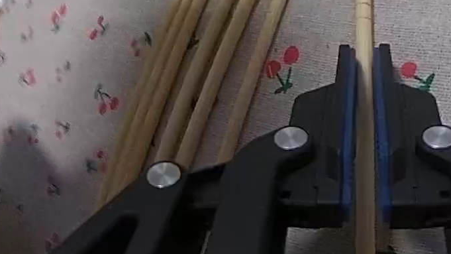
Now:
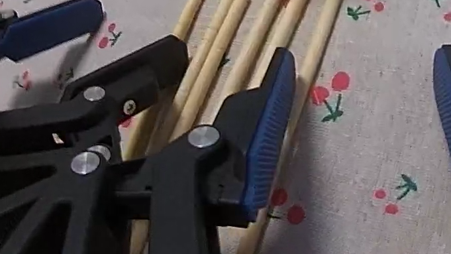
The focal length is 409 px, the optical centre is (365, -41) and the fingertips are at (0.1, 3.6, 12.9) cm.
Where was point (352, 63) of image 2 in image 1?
[302, 38]
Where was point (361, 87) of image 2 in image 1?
[309, 60]
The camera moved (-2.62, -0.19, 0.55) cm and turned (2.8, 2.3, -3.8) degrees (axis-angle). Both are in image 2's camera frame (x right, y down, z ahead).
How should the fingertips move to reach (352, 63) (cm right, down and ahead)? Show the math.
Same point in image 1: (302, 38)
Lens distortion: small
Without the rotation = (302, 38) rotated by (-2.8, -2.3, 3.8) degrees = (278, 55)
Parallax in x = 278 - 352 = -74 px
Pixels from centre = 278 - 365 = -87 px
Depth = (focal length * move right - pixels from centre * move ahead) / parallax = (409 * (-2.62) - (-87) * 0.55) / (-74) = (-1071.58 - (-47.85)) / (-74) = -1023.73 / (-74) = 13.8 cm
Right of the camera = (x - centre x) * depth / focal length = (352 - 365) * 13.8 / 409 = -0.4 cm
Down from the camera = (y - centre y) * depth / focal length = (63 - (-41)) * 13.8 / 409 = 3.5 cm
From the fingertips = (right, down, depth) - fingertips = (-0.4, 3.5, 13.8) - (0.1, 3.6, 12.9) = (-0.5, -0.1, 0.9) cm
Would closing now pinch that exact spot? maybe
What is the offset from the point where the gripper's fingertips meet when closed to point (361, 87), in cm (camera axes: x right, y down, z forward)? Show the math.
Same point in image 1: (309, 60)
Lens distortion: small
Without the rotation = (309, 60) rotated by (-2.8, -2.3, 3.8) degrees = (284, 78)
Parallax in x = 284 - 361 = -77 px
Pixels from centre = 284 - 365 = -81 px
Depth = (focal length * move right - pixels from centre * move ahead) / parallax = (409 * (-2.62) - (-81) * 0.55) / (-77) = (-1071.58 - (-44.55)) / (-77) = -1027.03 / (-77) = 13.3 cm
Right of the camera = (x - centre x) * depth / focal length = (361 - 365) * 13.3 / 409 = -0.1 cm
Down from the camera = (y - centre y) * depth / focal length = (87 - (-41)) * 13.3 / 409 = 4.2 cm
From the fingertips = (right, down, depth) - fingertips = (-0.1, 4.2, 13.3) - (0.1, 3.6, 12.9) = (-0.2, 0.6, 0.4) cm
Would closing now pinch that exact spot? yes
